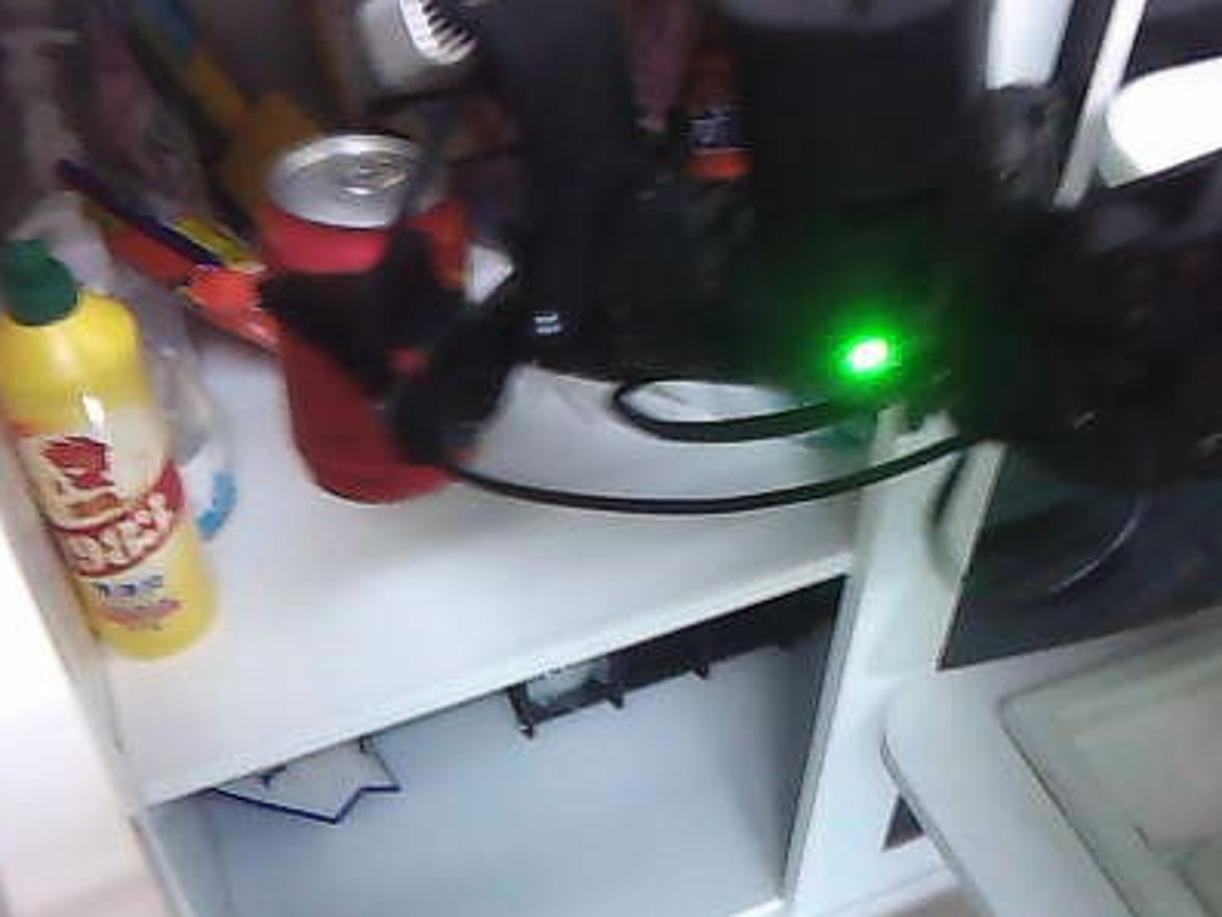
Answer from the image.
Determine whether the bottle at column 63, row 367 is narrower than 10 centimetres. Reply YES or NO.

YES.

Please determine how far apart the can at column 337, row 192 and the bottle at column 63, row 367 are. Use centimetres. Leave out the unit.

20.5

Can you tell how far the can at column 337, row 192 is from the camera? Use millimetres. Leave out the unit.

422

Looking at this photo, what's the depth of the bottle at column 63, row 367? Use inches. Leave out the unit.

22.3

